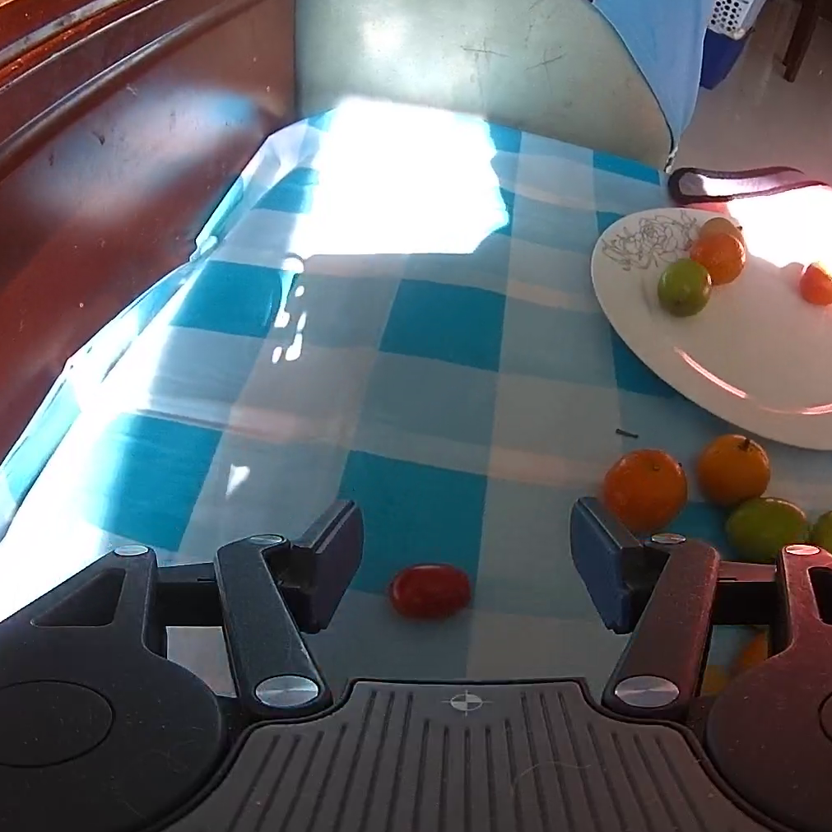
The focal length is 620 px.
### I'm trying to figure out if the shiny red tomato or the white plate is closer to the camera. Which?
the shiny red tomato

### From end to end, how long is the shiny red tomato? Measure in centimetres.
about 2.7 centimetres

